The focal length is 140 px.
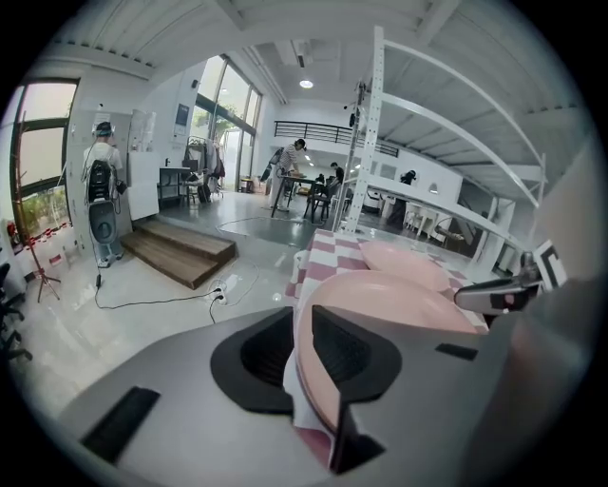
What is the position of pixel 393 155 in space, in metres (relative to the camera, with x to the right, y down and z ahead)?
(4.274, -3.918, 5.473)

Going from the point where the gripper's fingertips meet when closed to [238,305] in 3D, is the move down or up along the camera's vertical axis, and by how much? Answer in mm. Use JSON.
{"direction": "down", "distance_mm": 477}

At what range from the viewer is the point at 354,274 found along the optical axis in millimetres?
194

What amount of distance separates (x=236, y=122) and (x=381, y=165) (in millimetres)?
6167

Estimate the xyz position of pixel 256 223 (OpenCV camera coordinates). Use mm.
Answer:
(-680, -237, 2037)

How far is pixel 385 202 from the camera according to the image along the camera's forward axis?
534.8 centimetres

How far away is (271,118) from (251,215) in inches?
225.76

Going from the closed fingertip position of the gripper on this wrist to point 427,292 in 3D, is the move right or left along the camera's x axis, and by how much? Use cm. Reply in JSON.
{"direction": "right", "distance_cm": 18.5}

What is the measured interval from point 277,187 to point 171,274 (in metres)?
2.275

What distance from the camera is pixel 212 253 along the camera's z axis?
128.5cm

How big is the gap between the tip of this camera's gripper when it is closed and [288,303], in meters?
1.162

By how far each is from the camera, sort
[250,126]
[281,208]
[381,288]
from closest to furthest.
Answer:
[381,288] → [281,208] → [250,126]

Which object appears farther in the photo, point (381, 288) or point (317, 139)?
point (317, 139)

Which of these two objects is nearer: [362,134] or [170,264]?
[362,134]

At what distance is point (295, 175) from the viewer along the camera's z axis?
8.418 feet

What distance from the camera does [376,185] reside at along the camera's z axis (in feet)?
1.955

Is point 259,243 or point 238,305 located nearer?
point 238,305

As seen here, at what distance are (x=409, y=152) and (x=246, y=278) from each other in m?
1.920

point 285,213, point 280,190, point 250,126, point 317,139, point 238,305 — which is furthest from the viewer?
point 317,139

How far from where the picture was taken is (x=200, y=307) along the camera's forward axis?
0.903 metres

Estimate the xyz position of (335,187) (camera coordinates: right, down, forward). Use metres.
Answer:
(0.624, -0.959, 2.552)

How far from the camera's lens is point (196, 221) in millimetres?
1747

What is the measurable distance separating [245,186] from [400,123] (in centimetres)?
547.4

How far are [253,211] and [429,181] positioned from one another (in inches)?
203.25

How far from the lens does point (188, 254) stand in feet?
4.323

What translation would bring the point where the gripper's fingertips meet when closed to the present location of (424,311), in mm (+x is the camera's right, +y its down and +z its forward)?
(178, 57, 56)

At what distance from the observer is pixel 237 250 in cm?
161.8
